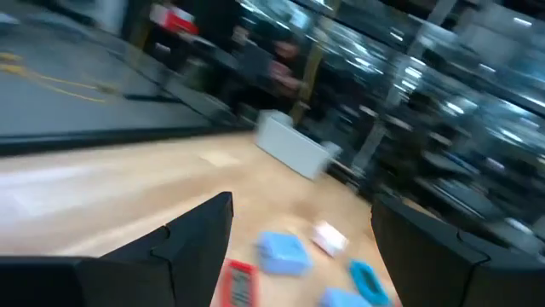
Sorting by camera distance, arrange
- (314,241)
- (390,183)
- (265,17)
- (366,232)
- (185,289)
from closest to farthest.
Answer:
(185,289) → (314,241) → (366,232) → (390,183) → (265,17)

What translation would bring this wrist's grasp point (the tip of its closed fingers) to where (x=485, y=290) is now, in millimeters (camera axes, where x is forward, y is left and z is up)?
(-55, -32, -8)

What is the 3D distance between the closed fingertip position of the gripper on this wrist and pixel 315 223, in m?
0.404

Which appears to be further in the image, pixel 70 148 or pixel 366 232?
pixel 366 232

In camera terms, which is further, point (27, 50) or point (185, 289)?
point (27, 50)

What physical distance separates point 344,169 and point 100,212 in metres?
0.631

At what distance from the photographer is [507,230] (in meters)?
0.850

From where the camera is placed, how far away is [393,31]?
120.80 inches

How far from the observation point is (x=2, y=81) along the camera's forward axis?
1931 millimetres

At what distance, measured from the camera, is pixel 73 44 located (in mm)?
3248

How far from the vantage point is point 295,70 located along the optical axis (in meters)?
2.737

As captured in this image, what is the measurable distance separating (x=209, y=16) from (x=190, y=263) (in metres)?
4.092

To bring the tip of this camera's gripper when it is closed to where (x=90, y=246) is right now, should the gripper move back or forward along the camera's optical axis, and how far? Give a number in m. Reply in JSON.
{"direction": "forward", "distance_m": 0.149}

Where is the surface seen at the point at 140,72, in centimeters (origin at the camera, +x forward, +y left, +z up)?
(346.7, 170.8, 105.5)

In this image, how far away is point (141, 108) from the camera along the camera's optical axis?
2576 millimetres

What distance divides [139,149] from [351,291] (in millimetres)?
383

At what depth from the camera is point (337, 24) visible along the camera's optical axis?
3.324 metres

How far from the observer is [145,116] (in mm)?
2468

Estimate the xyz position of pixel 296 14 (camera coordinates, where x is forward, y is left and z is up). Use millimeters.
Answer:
(3428, -272, 1776)

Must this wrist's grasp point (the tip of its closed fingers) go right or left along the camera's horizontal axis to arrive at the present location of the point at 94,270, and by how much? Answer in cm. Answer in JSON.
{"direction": "left", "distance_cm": 3.5}

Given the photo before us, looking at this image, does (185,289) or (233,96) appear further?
(233,96)

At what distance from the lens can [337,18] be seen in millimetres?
3332

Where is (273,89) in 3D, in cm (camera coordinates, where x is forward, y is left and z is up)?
(219.7, 1.0, 53.5)

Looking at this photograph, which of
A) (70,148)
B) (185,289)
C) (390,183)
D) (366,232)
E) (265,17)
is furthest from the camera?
(265,17)

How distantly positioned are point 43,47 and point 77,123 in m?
1.603

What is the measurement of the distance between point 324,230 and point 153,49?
4111 millimetres

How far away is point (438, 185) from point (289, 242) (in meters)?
0.804
